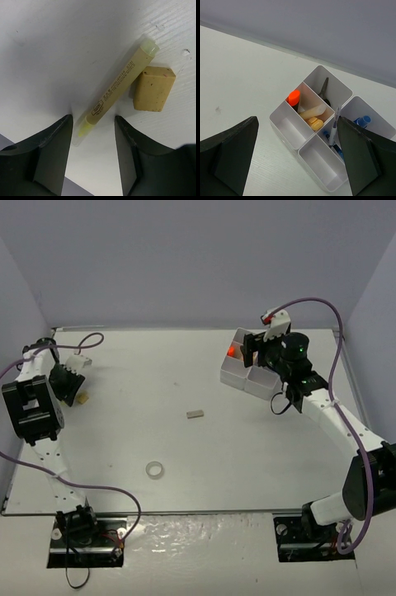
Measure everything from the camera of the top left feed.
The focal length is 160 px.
[INFO] camera depth of the tan eraser block at (153, 90): 11.2 cm
[INFO] depth at the yellow bar at (117, 87): 11.7 cm
[INFO] farther item, point (84, 102) vs point (161, 45): point (84, 102)
